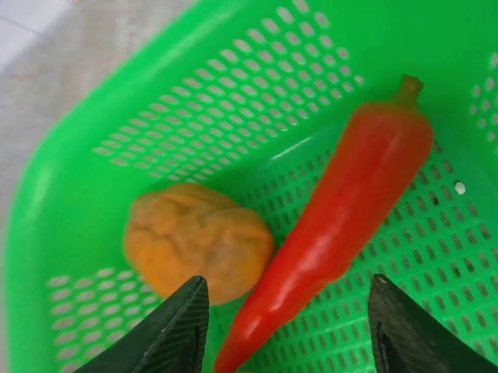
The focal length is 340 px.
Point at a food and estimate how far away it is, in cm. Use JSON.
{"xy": [187, 231], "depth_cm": 17.0}
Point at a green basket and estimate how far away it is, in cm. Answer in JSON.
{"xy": [236, 102], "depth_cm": 17.2}
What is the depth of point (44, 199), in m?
0.179
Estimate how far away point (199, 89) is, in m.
0.159
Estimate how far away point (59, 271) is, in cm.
18.1
